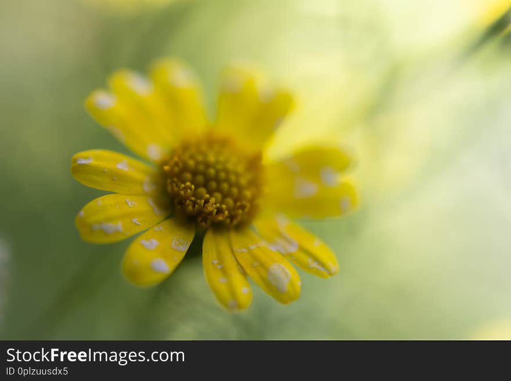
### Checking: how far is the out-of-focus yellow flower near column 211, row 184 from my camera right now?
5.5cm

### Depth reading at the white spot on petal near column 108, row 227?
4.9cm

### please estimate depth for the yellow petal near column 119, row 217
5.0cm

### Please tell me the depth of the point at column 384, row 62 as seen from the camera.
7.3cm

